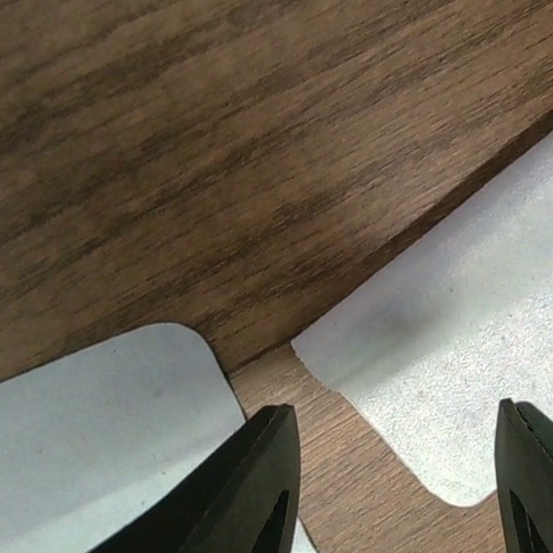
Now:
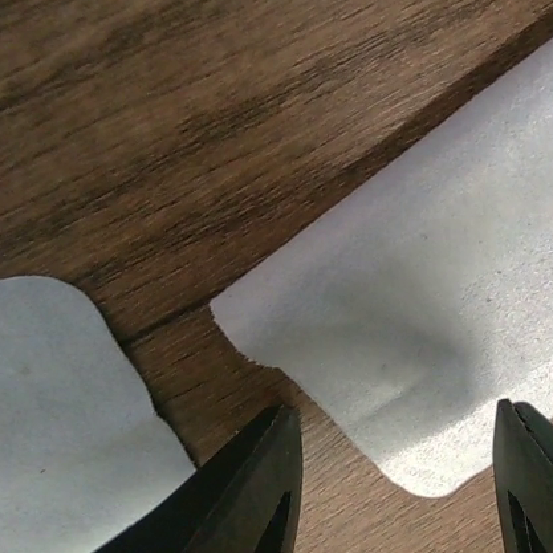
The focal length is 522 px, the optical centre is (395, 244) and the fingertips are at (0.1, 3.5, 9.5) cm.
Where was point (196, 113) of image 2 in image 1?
[285, 204]
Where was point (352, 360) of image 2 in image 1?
[396, 387]
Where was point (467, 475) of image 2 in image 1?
[492, 488]
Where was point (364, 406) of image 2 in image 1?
[406, 425]
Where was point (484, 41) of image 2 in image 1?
[491, 143]
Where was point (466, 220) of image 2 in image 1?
[482, 276]
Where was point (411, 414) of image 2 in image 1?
[444, 433]
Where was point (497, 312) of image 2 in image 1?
[511, 348]
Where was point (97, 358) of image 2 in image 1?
[207, 384]
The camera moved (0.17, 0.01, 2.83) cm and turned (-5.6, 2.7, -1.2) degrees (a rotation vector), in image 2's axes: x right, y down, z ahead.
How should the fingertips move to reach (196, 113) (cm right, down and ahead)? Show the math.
Match in image 1: (285, 204)
Lens distortion: small
Corrected for the turn = (285, 204) rotated by (5.6, -2.7, 1.2) degrees = (259, 149)
Parallax in x = 259 − 196 = 63 px
Pixels from centre = 259 − 395 = -136 px
Depth = (focal length × move right − pixels from centre × move ahead) ÷ parallax = (522 × 0.17 − (-136) × 2.83) ÷ 63 = (88.74 − (-384.88)) ÷ 63 = 473.62 ÷ 63 = 7.5 cm
Right of the camera = (x − centre x) × depth ÷ focal length = (196 − 395) × 7.5 ÷ 522 = -2.9 cm
Down from the camera = (y − centre y) × depth ÷ focal length = (113 − 244) × 7.5 ÷ 522 = -1.9 cm
From the fingertips = (right, down, depth) − fingertips = (-2.9, -1.9, 7.5) − (0.1, 3.5, 9.5) = (-3.0, -5.4, -2.0) cm
Between the fingers? no
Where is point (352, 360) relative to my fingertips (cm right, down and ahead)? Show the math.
Match in image 1: (396, 387)
Lens distortion: small
Corrected for the turn = (396, 387) rotated by (5.6, -2.7, 1.2) degrees = (369, 333)
Parallax in y = 333 − 360 = -27 px
Pixels from centre = 333 − 244 = 89 px
Depth = (focal length × move down − pixels from centre × move ahead) ÷ parallax = (522 × 0.01 − 89 × 2.83) ÷ (-27) = (5.22 − 251.87) ÷ (-27) = -246.65 ÷ (-27) = 9.1 cm
Right of the camera = (x − centre x) × depth ÷ focal length = (352 − 395) × 9.1 ÷ 522 = -0.7 cm
Down from the camera = (y − centre y) × depth ÷ focal length = (360 − 244) × 9.1 ÷ 522 = 2.0 cm
From the fingertips = (right, down, depth) − fingertips = (-0.7, 2.0, 9.1) − (0.1, 3.5, 9.5) = (-0.8, -1.5, -0.4) cm
Between the fingers? maybe
